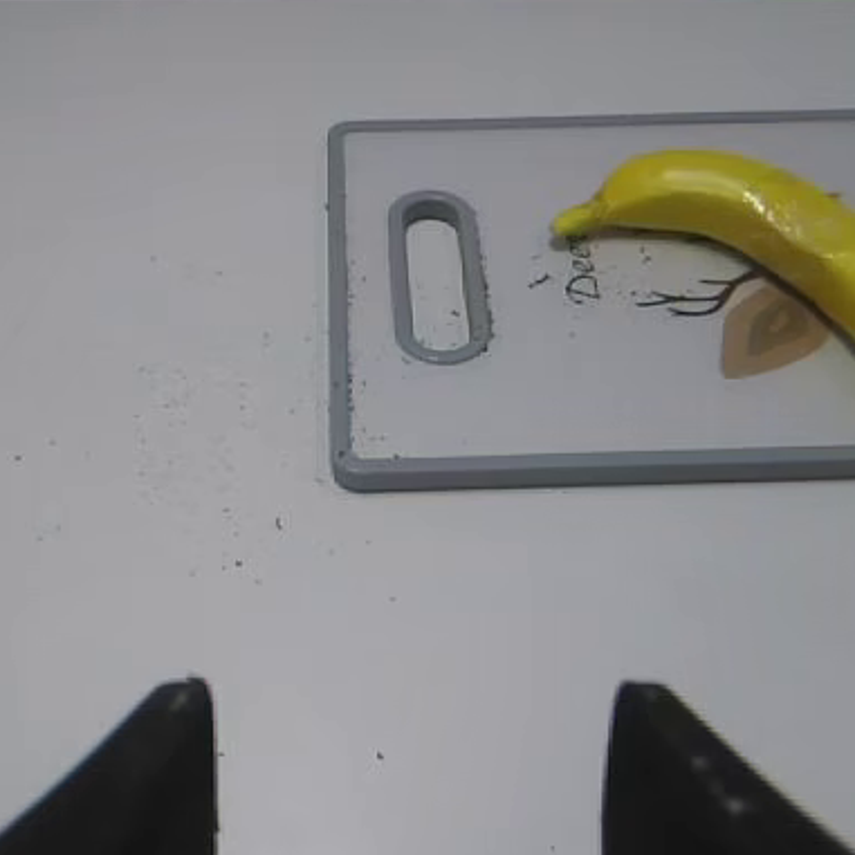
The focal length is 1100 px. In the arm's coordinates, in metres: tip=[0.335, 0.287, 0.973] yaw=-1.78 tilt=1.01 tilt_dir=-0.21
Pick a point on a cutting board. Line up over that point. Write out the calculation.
Cutting board: at (620, 357)
Where the gripper would land: below the picture
Error right in the picture ~ 0.088 m
Error up in the picture ~ 0.262 m
Picture right, in the arm's axes = (cos(yaw), sin(yaw)) = (cos(-1.78), sin(-1.78)) = (-0.208, -0.978)
Picture up, in the arm's axes = (-sin(yaw), cos(yaw)) = (0.978, -0.208)
Move = error right * picture right + error up * picture up = 0.088 * (-0.208, -0.978) + 0.262 * (0.978, -0.208) = (0.238, -0.141) m
New position = tip + move = (0.335, 0.287) + (0.238, -0.141) = (0.573, 0.146) m
Distance to move = sqrt(0.238**2 + (-0.141)**2) = 0.277 m
Lined up before the move (within 0.02 m)? 0.277 >= 0.02, so no
